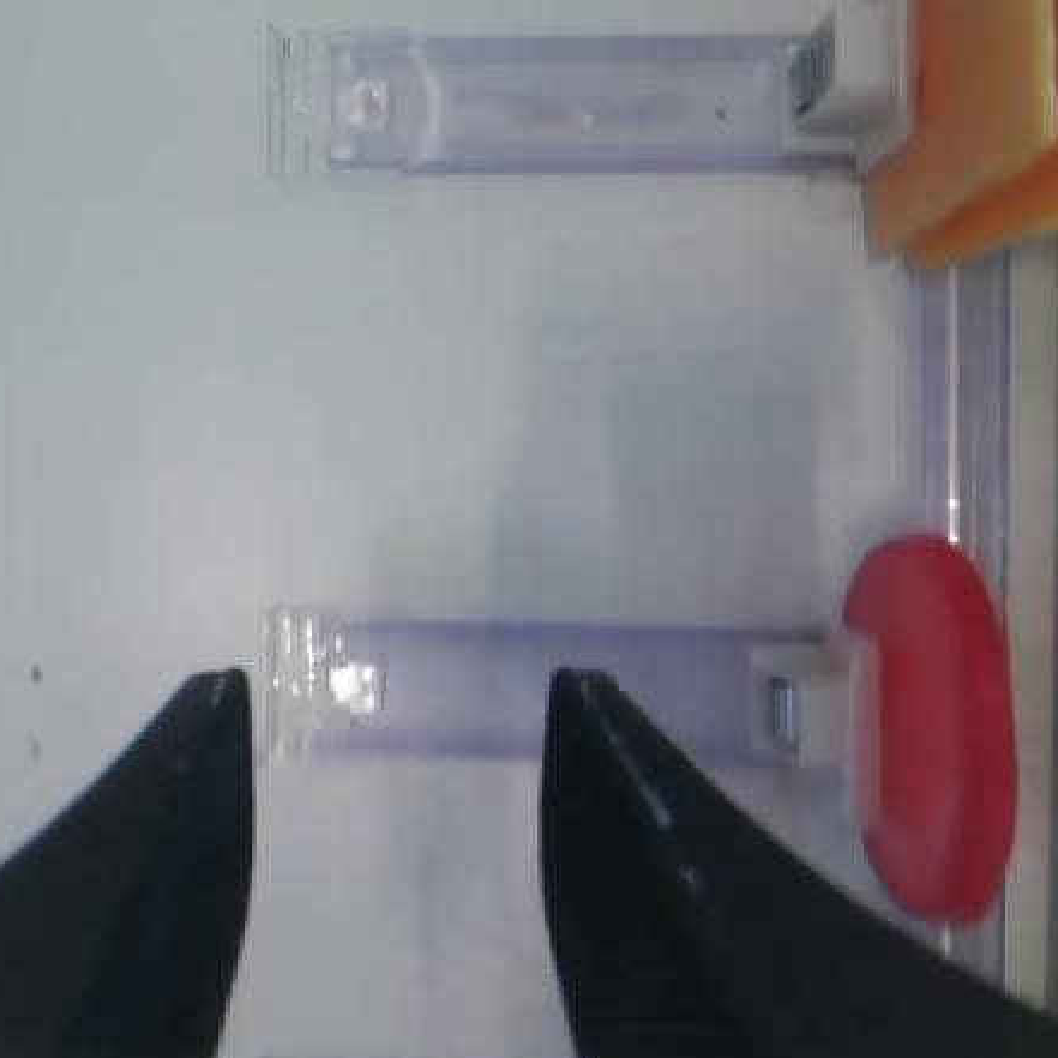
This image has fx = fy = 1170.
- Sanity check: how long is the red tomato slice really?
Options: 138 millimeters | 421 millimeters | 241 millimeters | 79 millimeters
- 79 millimeters
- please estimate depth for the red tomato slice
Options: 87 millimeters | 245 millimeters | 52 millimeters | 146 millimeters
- 245 millimeters
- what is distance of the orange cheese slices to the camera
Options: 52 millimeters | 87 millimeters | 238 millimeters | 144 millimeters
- 238 millimeters
